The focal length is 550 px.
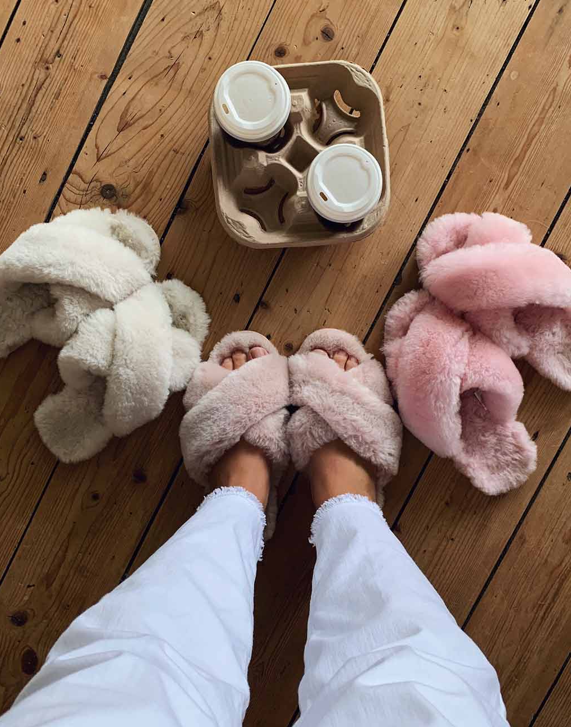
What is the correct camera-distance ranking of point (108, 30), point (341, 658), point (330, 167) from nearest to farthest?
1. point (341, 658)
2. point (330, 167)
3. point (108, 30)

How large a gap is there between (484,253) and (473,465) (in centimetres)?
28

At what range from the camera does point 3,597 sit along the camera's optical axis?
76 centimetres

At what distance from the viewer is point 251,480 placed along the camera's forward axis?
71 centimetres

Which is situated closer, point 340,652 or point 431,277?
point 340,652

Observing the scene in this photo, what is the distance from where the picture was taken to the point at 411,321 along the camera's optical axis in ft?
2.47

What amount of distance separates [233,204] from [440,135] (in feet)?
1.04

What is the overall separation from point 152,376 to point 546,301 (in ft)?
1.67

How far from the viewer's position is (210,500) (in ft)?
2.24

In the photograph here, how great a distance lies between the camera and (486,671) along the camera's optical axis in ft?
1.64

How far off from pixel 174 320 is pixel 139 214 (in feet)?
0.52

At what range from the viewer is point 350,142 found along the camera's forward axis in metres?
0.72

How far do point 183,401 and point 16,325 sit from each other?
24 cm

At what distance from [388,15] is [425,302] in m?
0.40

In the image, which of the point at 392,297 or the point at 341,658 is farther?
the point at 392,297

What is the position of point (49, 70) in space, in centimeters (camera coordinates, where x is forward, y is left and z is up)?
(77, 32, 40)

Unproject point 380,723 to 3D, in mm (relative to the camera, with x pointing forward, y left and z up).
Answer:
(402, -70, -263)

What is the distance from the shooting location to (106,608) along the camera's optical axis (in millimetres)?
475

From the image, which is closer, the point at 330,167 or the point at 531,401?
the point at 330,167

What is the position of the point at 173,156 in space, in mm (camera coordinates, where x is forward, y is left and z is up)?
(769, 155, 285)

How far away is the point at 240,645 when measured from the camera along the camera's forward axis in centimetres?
52

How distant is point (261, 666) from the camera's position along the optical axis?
76 cm

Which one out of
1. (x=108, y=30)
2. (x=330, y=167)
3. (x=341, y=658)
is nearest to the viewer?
(x=341, y=658)
